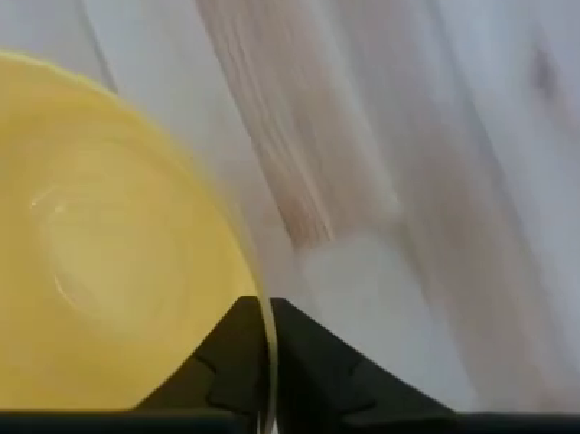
aligned with the yellow bowl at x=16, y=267 within 2 inches? Return a boolean.
False

How far ahead of your fingertips is the yellow bowl, counting only the way the gripper faces in inches?
1.5 inches.

